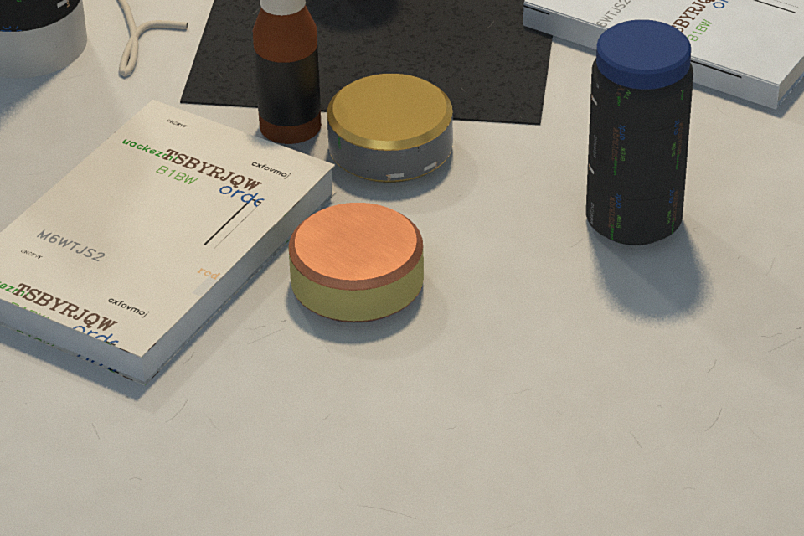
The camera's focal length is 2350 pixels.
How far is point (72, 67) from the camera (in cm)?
168.8
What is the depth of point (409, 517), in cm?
134.0
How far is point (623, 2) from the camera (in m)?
1.699
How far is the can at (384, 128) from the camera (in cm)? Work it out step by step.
Real size ≈ 8.4 cm
Edge pixels: (327, 128), (452, 128)
Size in pixels = 452 - 327 = 125 px
Depth = focal length × real size / size in pixels = 2350 × 8.4 / 125 = 157.9 cm
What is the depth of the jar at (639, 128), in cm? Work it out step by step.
Real size ≈ 14.7 cm
Edge pixels: (635, 245), (644, 20)
Size in pixels = √((644 - 635)² + (245 - 20)²) = 225 px
Depth = focal length × real size / size in pixels = 2350 × 14.7 / 225 = 153.5 cm
